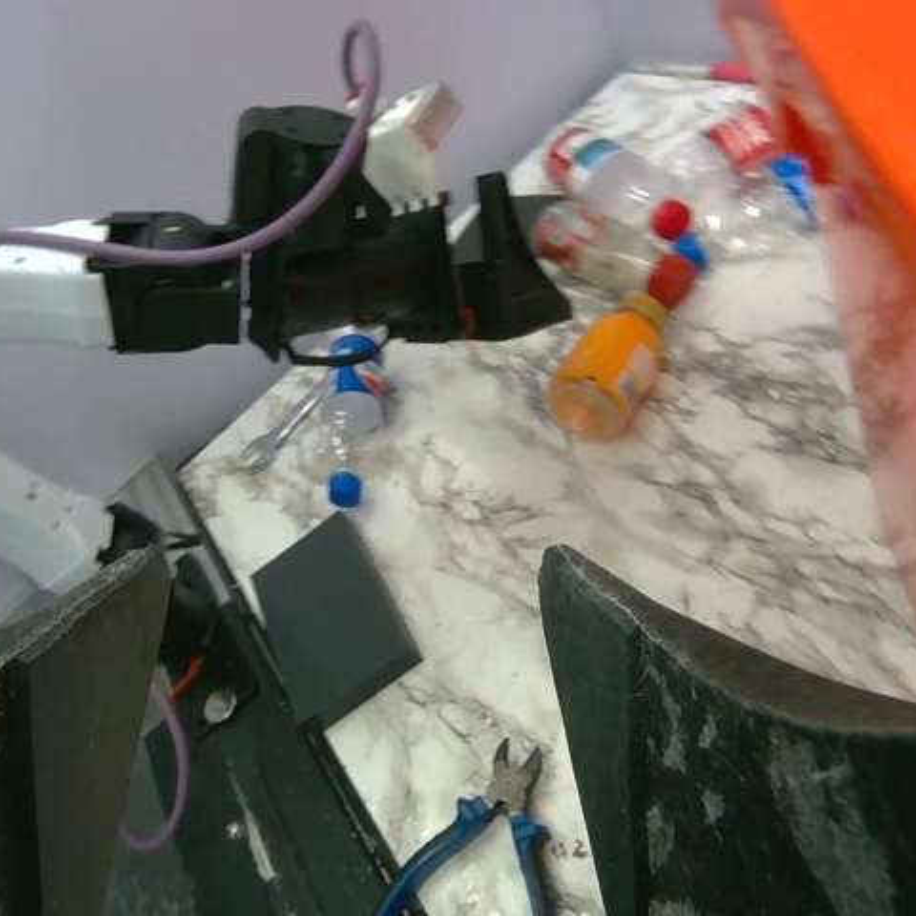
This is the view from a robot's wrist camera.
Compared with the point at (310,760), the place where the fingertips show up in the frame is higher.
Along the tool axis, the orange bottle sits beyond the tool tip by 30.5 cm.
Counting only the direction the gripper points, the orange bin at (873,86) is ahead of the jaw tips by 2.6 cm.
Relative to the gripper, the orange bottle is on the right.
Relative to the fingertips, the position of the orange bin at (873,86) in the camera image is higher.
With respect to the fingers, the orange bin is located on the right.
